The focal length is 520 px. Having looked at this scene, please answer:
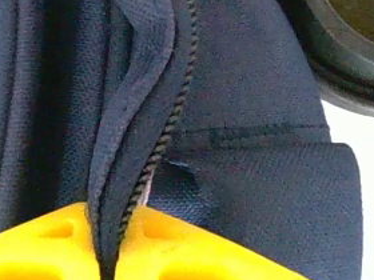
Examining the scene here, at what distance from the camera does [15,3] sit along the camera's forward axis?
0.303ft

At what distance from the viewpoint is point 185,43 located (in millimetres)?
80

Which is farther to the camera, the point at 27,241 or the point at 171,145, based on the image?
the point at 171,145

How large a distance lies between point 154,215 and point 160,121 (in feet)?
0.06

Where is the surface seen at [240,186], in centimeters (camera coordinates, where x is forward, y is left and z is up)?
(11.4, -1.1, -0.9)

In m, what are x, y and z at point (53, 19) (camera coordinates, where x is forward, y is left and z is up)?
(0.106, 0.028, 0.025)

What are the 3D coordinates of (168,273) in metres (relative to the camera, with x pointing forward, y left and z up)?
(0.075, 0.003, -0.018)

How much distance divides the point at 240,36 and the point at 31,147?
6.0 centimetres

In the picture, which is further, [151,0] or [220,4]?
[220,4]

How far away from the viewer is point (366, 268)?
0.538 ft

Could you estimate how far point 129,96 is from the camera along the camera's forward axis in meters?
0.08

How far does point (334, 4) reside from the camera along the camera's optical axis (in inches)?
5.69

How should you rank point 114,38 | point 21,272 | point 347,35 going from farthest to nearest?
point 347,35 → point 114,38 → point 21,272

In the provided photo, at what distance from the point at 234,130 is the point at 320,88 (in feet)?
0.14

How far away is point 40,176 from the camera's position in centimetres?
10.7

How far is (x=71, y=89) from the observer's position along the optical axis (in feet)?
0.35

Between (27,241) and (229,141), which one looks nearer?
(27,241)

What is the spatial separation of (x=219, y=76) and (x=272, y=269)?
0.203 feet

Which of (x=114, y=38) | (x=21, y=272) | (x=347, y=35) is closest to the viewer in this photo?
(x=21, y=272)

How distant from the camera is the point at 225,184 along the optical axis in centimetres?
11.3

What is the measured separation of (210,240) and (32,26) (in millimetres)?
50

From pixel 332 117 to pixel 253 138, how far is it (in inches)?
1.82

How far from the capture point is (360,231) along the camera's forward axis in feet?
0.40
